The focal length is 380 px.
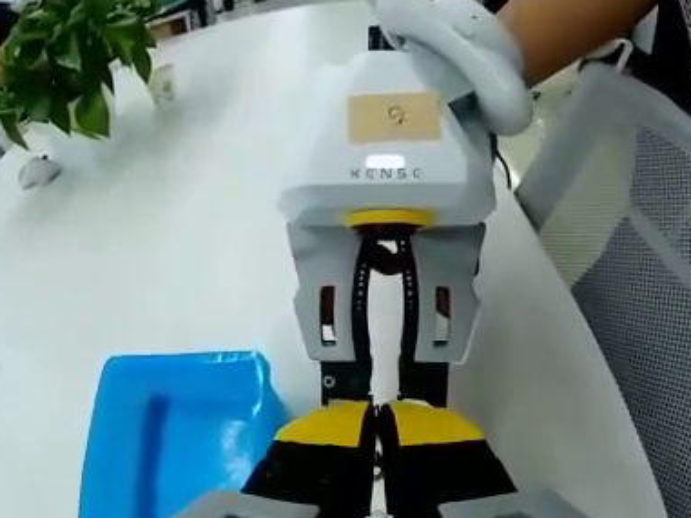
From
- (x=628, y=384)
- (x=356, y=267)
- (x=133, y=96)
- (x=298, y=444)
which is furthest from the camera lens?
(x=133, y=96)

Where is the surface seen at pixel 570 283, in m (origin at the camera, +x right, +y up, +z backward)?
(0.226, -0.028, -0.341)

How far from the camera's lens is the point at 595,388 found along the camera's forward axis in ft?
0.708

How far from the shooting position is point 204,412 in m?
0.245

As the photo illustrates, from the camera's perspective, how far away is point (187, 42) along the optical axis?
120.3 centimetres

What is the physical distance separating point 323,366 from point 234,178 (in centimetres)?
33.9

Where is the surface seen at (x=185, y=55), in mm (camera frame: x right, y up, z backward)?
(-526, 638, -1028)

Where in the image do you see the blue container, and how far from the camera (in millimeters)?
(160, 459), 220 millimeters

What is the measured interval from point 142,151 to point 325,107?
57.2 cm

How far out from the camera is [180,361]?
0.220 m

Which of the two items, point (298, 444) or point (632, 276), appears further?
point (632, 276)

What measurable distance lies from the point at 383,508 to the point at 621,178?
1.038ft

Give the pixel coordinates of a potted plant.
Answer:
(60, 58)

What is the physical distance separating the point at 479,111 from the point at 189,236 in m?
0.347

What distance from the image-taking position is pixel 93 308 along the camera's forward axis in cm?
32.5

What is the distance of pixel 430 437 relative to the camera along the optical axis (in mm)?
86

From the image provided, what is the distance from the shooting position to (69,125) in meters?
0.426

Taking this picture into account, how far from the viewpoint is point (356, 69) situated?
0.103 m

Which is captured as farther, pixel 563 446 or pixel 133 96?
pixel 133 96
